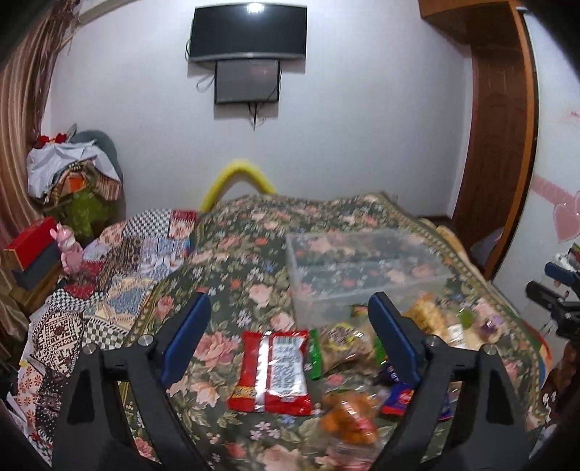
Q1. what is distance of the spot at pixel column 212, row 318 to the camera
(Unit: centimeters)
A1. 30.6

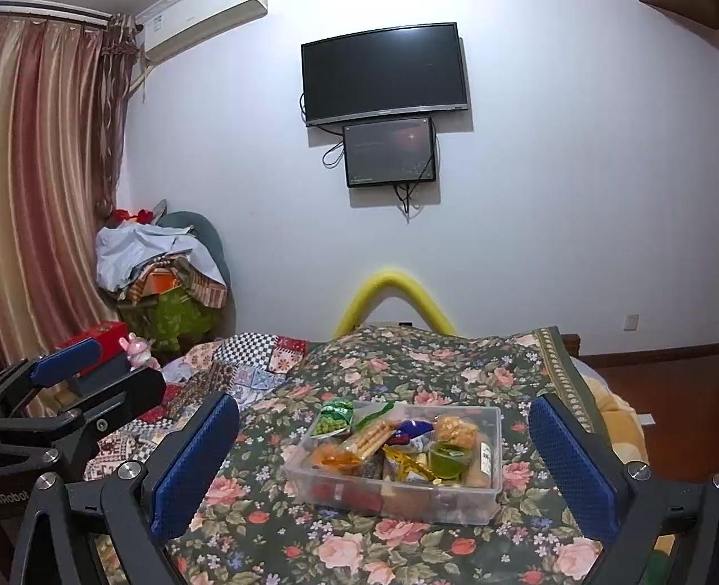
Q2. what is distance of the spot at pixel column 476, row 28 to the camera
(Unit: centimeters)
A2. 117.8

